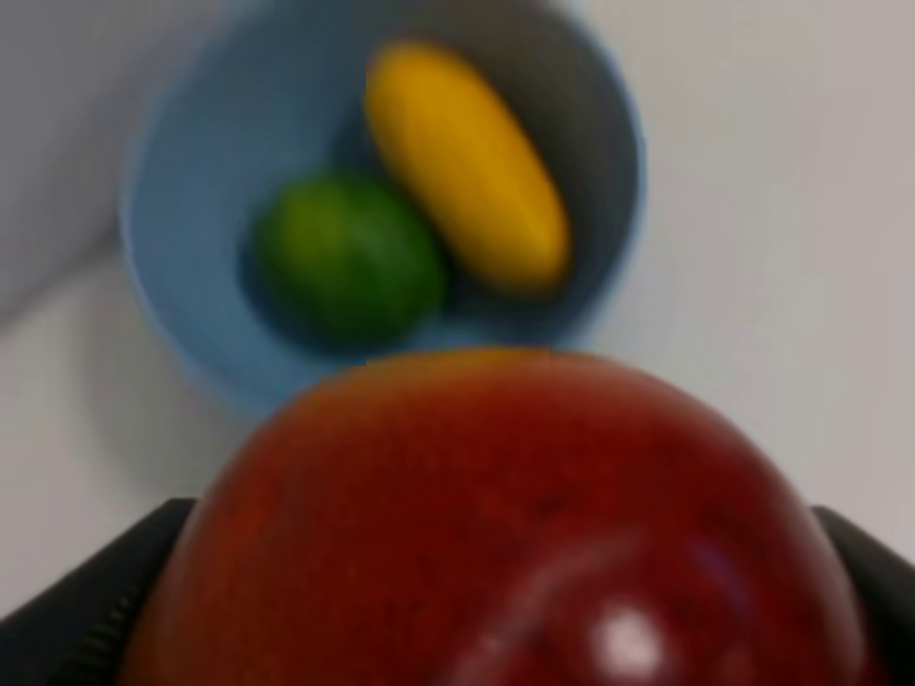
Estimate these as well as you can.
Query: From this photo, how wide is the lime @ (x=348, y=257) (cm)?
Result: roughly 6.7 cm
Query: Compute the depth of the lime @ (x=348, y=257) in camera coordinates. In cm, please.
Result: roughly 34.5 cm
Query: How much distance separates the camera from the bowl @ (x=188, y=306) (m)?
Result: roughly 0.352 m
